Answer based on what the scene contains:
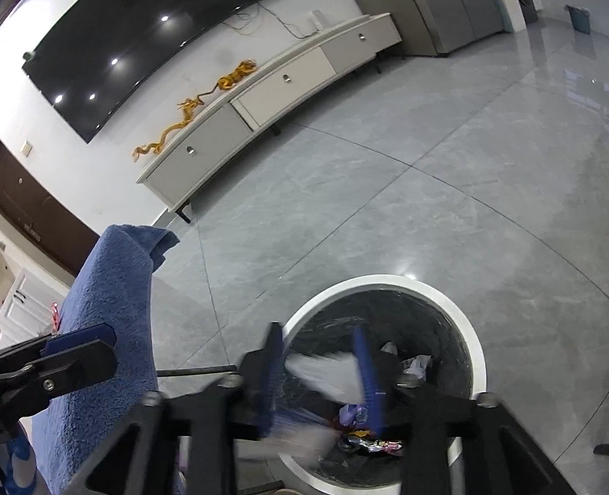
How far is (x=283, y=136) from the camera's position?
145.7 cm

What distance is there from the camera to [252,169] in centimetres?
138.6

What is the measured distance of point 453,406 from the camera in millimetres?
60

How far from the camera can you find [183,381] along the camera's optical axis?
0.740 m

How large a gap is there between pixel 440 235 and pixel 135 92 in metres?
1.706

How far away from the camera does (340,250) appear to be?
717 millimetres

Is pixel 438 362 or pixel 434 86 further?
pixel 434 86

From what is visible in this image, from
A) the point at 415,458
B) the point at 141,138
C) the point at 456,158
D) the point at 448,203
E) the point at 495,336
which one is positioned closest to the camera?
the point at 415,458

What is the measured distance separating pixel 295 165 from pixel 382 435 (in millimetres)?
1170

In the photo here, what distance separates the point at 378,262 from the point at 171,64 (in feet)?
5.188

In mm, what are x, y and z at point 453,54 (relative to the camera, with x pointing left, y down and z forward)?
(-916, -1255, 1158)

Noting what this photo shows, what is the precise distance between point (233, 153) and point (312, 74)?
63.4 centimetres

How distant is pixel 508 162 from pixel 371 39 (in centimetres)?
126.2

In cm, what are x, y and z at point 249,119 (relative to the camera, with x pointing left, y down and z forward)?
(30.4, -69.4, 130.9)

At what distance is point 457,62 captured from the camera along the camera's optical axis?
1.068 m

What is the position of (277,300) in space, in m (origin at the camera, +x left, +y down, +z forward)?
(0.077, 0.147, 0.732)

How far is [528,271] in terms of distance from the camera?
1.315 ft

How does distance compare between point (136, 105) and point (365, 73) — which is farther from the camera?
point (365, 73)

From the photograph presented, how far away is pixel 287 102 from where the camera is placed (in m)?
1.334

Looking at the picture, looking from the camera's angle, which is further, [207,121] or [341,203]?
[207,121]

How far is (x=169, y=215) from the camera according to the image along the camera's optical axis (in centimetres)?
166.2

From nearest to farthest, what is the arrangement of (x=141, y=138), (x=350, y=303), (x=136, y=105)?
(x=350, y=303), (x=136, y=105), (x=141, y=138)

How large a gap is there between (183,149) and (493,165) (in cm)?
136.3
